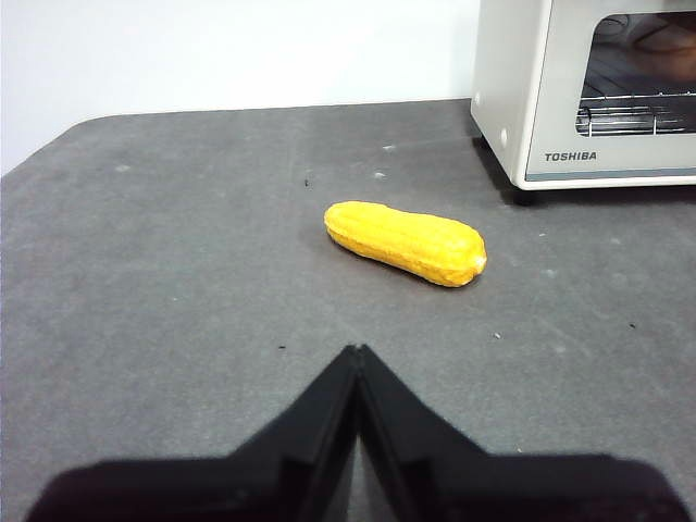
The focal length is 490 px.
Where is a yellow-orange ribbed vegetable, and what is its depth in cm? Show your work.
Location: (440, 249)
Opposite edges: (396, 265), (413, 214)
Apparent span = √((413 - 396)² + (265 - 214)²) = 54 px
Real span ≈ 3.9 cm
Distance = focal length × real span / apparent span = 490 × 3.9 / 54 = 35.4 cm
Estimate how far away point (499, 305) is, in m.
0.33
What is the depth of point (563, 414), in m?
0.26
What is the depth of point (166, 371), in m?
0.29
